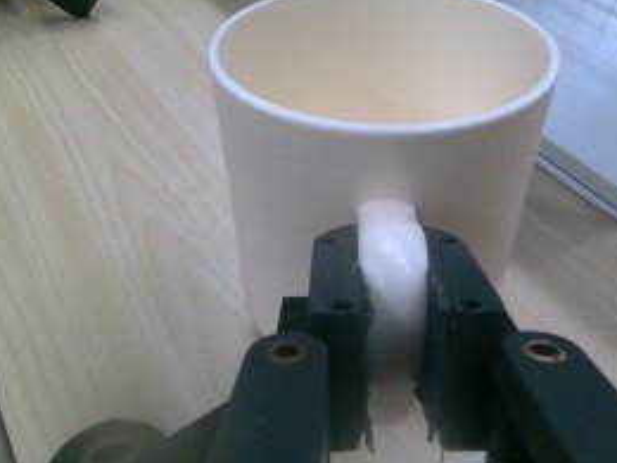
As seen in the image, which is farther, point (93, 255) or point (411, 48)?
point (93, 255)

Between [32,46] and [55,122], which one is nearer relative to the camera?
[55,122]

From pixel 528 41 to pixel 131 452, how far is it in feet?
0.427

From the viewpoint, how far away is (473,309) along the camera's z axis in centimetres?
7.1

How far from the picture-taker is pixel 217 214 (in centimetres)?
21.9

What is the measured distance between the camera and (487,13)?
0.150 meters

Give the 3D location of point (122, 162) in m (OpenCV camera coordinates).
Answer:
(-0.085, -0.032, 0.242)

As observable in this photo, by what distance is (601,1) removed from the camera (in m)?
0.296

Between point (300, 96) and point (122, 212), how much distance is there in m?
0.094

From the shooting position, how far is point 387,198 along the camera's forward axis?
0.095 m

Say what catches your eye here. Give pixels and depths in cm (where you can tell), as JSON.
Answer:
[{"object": "handle", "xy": [390, 276], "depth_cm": 8.1}, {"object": "upright cream mug", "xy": [383, 134]}]

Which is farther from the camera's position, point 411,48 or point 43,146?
point 43,146

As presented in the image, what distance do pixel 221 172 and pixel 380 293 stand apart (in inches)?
6.54

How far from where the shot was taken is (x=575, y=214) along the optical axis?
0.210m

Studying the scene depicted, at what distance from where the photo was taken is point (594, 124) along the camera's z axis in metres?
0.224

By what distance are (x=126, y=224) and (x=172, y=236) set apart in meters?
0.021

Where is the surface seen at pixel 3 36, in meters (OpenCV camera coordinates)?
(-0.182, -0.116, 0.319)

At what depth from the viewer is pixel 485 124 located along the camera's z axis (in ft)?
0.293
